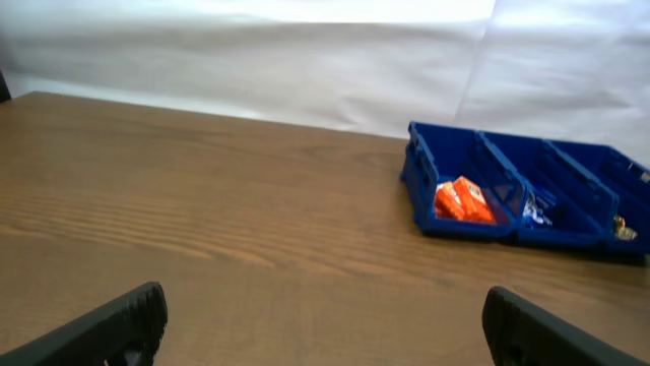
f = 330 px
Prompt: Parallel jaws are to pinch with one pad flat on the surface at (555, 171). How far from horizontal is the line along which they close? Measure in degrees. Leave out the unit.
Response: 2

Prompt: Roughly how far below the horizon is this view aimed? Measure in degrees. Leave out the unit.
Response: 32

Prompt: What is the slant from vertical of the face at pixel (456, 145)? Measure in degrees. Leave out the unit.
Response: 1

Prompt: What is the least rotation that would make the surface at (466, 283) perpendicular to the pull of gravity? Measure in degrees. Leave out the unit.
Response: 0

